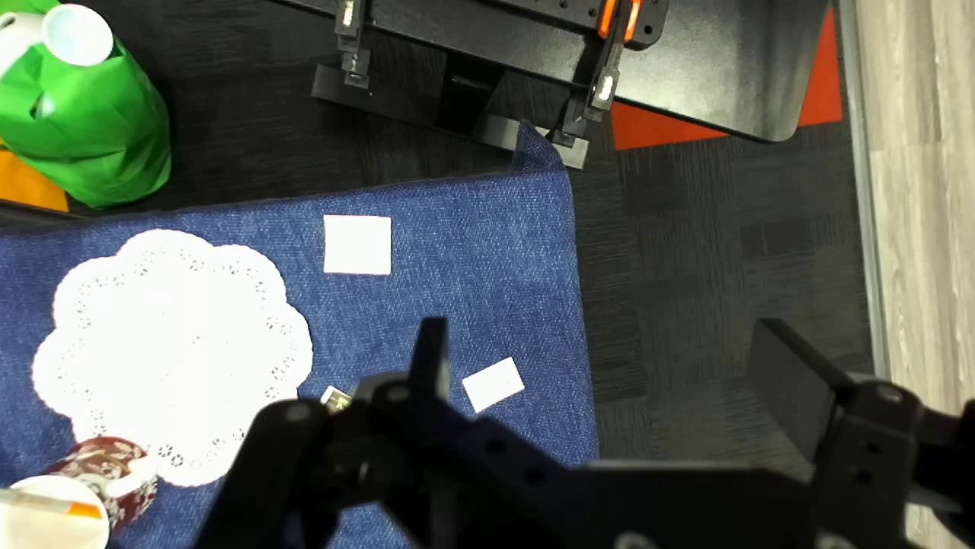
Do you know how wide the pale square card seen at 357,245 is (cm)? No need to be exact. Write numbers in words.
six centimetres

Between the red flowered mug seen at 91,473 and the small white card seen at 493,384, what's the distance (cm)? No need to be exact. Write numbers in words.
thirty-six centimetres

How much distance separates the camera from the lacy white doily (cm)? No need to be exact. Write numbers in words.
fifty-four centimetres

